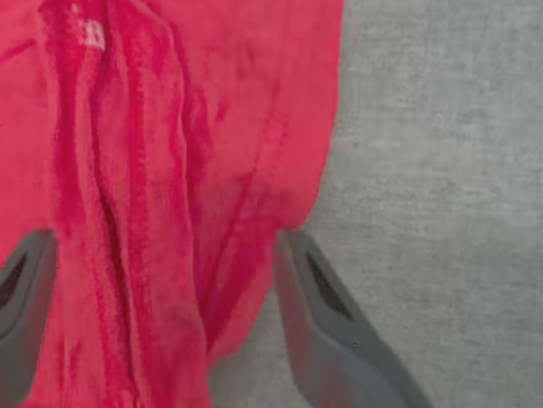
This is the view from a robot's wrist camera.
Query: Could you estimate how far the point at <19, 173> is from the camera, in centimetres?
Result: 15 cm
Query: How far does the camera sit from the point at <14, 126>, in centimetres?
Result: 15 cm
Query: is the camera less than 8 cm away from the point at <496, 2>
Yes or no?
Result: No
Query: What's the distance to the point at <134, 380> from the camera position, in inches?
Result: 5 in
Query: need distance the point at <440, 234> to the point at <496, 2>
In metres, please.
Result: 0.06 m
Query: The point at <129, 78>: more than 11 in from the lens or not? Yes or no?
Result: No
